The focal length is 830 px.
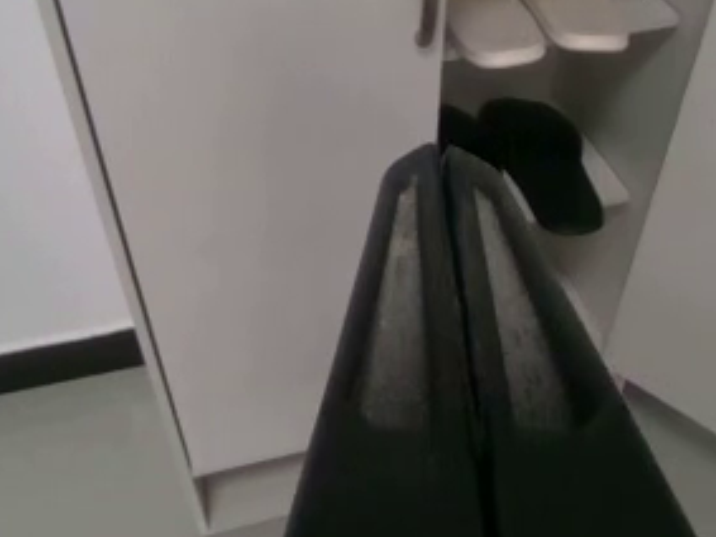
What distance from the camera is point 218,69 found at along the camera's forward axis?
1.589 ft

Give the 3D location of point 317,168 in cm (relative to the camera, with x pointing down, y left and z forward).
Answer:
(-6.8, 2.8, 56.4)

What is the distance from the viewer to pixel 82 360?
3.351 ft

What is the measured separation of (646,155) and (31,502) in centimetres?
74.3

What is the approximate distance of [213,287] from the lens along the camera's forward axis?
61.5 centimetres

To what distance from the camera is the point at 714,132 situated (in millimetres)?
639

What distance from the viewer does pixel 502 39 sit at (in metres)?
0.588

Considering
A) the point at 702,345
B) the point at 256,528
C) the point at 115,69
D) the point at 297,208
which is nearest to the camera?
the point at 115,69

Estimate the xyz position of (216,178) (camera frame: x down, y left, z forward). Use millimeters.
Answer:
(-59, 93, 542)

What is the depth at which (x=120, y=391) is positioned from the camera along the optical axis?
3.388ft

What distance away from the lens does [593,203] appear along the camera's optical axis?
0.769 meters

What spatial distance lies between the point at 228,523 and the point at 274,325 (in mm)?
328

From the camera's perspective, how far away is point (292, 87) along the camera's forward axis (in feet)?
1.670

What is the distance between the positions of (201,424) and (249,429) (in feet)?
0.165

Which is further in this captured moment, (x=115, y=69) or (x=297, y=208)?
(x=297, y=208)

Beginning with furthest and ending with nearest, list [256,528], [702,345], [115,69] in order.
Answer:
[256,528]
[702,345]
[115,69]

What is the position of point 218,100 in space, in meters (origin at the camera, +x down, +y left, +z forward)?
(-0.102, 0.084, 0.499)

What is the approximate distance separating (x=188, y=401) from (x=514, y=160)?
380 mm

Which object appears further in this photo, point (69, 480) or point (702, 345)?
point (69, 480)

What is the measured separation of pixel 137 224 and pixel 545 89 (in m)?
0.520

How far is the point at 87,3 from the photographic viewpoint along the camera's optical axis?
43.1 centimetres

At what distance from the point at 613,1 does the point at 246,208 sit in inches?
13.68

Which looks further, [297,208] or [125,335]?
[125,335]
